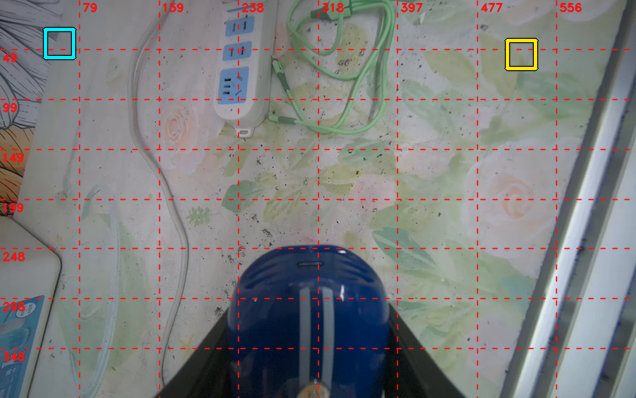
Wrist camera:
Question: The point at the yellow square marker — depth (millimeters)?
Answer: 167

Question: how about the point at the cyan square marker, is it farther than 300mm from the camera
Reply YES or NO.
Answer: YES

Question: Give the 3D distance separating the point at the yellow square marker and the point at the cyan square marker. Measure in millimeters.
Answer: 641

